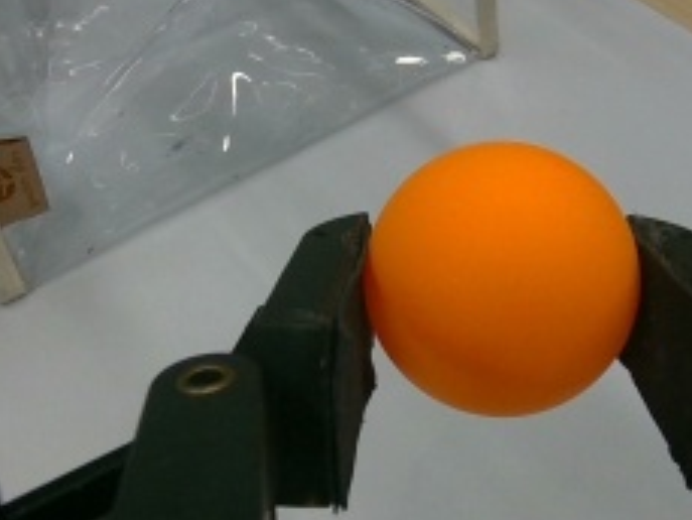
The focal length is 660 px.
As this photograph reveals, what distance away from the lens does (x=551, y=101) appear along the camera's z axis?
1.018 feet

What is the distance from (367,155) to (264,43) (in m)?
0.10

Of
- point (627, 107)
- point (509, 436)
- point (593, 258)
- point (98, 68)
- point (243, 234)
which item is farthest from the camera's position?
point (98, 68)

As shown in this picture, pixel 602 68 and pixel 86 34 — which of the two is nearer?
pixel 602 68

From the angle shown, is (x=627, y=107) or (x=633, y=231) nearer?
(x=633, y=231)

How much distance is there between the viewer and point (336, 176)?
0.29 metres

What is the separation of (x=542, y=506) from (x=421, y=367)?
14.3cm

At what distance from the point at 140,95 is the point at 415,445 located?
8.40 inches

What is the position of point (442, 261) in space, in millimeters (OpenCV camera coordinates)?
(12, 0, 80)

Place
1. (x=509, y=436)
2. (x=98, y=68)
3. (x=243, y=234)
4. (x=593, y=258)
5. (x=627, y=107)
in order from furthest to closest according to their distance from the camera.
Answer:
(x=98, y=68) > (x=627, y=107) > (x=243, y=234) > (x=509, y=436) > (x=593, y=258)

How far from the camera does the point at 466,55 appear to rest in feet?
1.09

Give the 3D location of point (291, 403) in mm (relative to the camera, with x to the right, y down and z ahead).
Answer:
(-6, 15, 73)

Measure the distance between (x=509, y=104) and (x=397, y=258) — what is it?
0.25 meters

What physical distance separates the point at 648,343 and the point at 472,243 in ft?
0.10

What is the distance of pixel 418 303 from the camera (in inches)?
3.22

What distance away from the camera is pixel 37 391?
9.40 inches

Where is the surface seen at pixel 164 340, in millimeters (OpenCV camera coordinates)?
(-63, 28, 247)

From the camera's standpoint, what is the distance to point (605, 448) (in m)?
0.21

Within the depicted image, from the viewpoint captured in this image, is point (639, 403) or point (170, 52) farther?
point (170, 52)

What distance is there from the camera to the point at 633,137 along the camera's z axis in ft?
0.96

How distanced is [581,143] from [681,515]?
16.5 cm

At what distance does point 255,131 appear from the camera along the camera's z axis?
1.010 ft

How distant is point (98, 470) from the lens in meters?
0.07
